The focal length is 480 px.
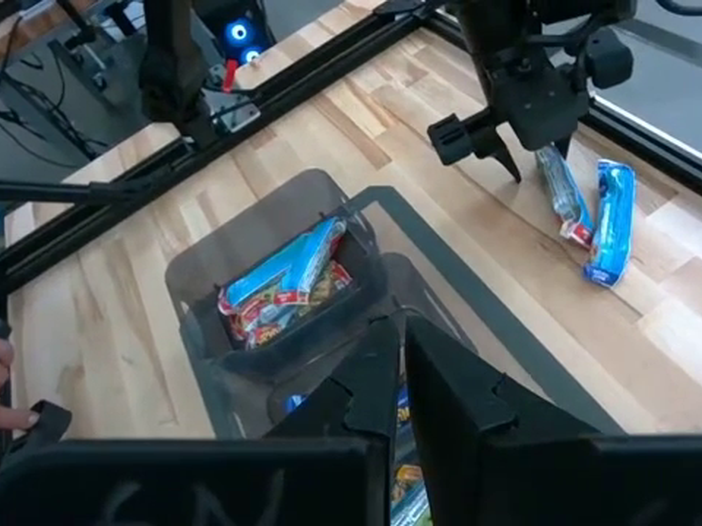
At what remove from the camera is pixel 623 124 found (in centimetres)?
48.1

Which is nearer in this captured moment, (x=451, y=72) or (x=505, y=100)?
(x=505, y=100)

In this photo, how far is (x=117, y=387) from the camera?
53.2 centimetres

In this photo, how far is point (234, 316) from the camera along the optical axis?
496 millimetres

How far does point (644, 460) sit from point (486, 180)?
1.681 ft

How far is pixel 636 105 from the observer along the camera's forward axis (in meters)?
1.56

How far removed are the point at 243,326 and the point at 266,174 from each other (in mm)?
241

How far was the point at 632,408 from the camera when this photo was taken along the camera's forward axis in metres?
0.36

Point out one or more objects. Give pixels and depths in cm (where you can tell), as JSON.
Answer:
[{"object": "wooden counter", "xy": [338, 139], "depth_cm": 63.5}, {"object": "clear bin", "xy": [282, 278]}]

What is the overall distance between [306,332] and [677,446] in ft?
1.36

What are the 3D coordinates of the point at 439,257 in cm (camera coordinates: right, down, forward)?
(9.1, -0.5, 48.7)

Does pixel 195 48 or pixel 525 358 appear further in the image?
pixel 195 48

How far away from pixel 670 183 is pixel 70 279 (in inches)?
28.62

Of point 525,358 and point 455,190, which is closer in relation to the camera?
point 525,358

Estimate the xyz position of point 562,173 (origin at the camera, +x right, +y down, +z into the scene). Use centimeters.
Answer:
(20.9, -8.9, 46.5)

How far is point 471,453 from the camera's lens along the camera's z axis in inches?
2.52

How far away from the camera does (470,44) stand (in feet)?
1.30

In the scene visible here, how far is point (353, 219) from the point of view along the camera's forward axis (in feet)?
1.73
